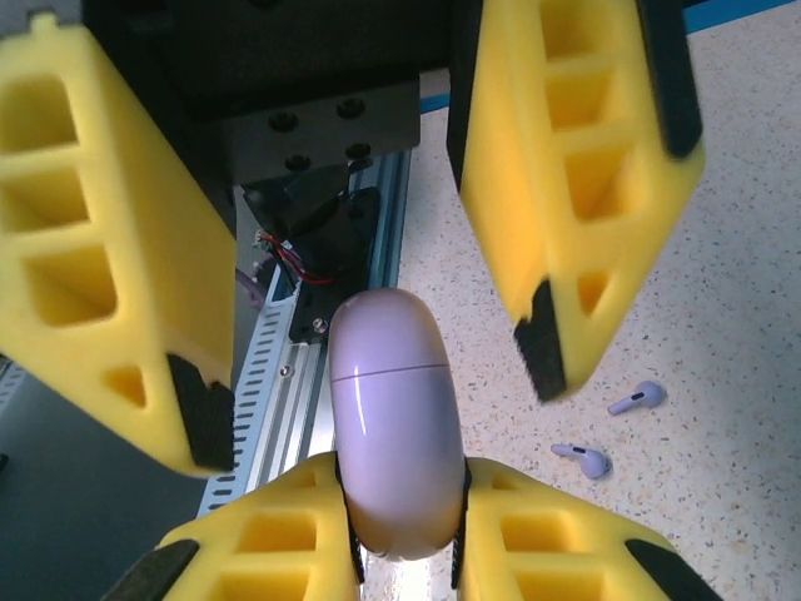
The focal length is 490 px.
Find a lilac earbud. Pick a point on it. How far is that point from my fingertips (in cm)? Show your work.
Where the fingertips would meet: pixel (409, 487), depth: about 9.3 cm
Lilac earbud: pixel (593, 463), depth: about 28.8 cm
Forward = object depth - fingertip depth = 28.8 - 9.3 = 19.5 cm
Right of the fingertips: about 11.2 cm
Down from the fingertips: about 5.9 cm
Straight-line distance = sqrt(forward^2 + right^2 + down^2) = sqrt(19.5^2 + 11.2^2 + 5.9^2) = 23.2 cm
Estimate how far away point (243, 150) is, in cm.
11.1
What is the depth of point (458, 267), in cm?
43.9
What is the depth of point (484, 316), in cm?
39.5
